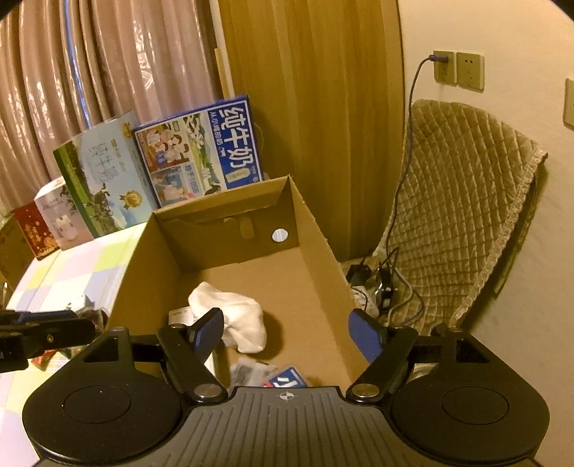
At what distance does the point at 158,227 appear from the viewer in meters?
0.37

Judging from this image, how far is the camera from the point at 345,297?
213 millimetres

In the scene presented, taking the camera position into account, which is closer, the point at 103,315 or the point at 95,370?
the point at 95,370

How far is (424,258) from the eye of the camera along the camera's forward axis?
2.237ft

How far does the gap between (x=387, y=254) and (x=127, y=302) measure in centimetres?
73.6

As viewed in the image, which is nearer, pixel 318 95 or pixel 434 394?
pixel 434 394

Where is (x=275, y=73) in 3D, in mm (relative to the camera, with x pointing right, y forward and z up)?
(-25, 576, 439)

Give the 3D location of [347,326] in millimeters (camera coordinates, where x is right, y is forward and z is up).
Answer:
(57, 234, -71)

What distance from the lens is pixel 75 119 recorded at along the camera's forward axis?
3.474 feet

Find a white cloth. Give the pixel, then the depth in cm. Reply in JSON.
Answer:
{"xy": [233, 323], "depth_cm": 27.9}

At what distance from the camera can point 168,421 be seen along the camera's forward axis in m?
0.04

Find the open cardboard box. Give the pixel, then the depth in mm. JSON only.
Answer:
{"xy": [316, 230], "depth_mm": 273}

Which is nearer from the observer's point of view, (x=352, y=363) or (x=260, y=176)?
(x=352, y=363)

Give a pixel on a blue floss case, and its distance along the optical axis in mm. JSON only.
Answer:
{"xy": [285, 381], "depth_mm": 228}

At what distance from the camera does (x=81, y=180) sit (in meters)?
0.50

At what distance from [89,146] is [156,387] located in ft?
2.08

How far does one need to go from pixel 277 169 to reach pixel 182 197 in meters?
0.27

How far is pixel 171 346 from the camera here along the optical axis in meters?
0.08

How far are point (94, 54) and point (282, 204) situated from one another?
59.54 inches

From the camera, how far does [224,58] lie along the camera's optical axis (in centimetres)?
56.2
